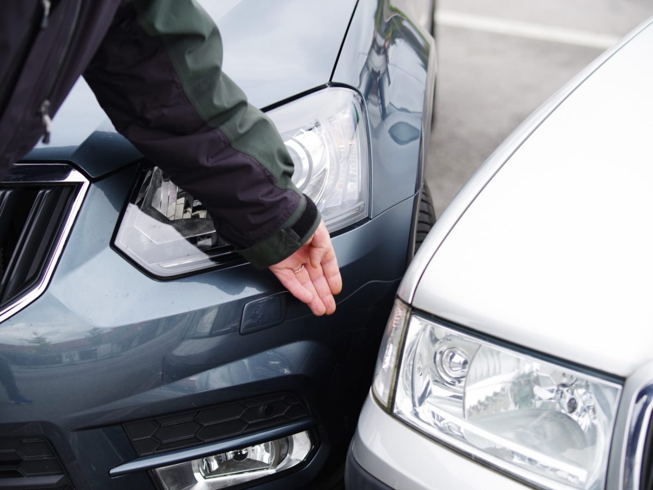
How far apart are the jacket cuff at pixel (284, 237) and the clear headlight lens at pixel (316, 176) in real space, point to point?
~0.16 metres
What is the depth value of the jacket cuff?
~1.51 metres
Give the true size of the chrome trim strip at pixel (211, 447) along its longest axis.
~0.33 metres
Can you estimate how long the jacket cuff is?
~0.13 metres
